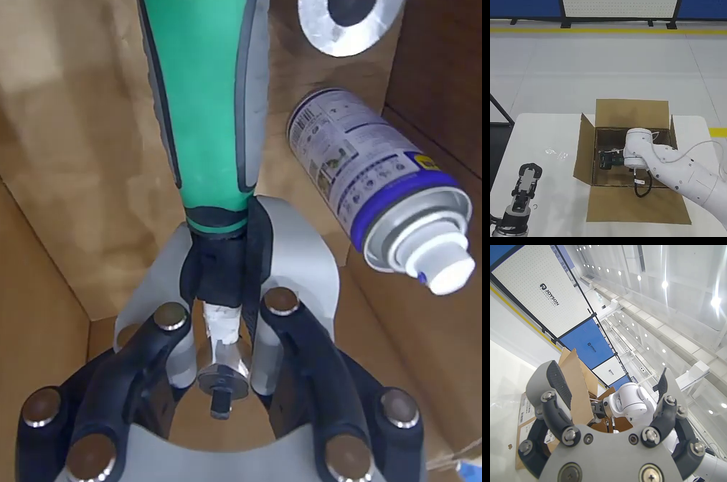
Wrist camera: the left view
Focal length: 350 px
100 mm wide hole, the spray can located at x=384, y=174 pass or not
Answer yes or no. yes
